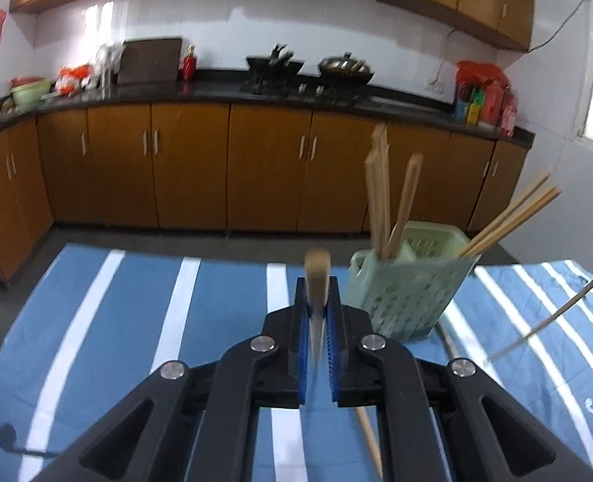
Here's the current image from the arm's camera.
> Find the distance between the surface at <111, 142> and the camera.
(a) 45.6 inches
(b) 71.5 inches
(a) 45.6 inches
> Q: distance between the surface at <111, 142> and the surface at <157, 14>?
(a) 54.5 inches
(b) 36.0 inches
(b) 36.0 inches
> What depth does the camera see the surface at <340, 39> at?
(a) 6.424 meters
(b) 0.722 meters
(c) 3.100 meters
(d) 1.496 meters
(d) 1.496 meters
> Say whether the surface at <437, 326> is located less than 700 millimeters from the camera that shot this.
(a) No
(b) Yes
(b) Yes
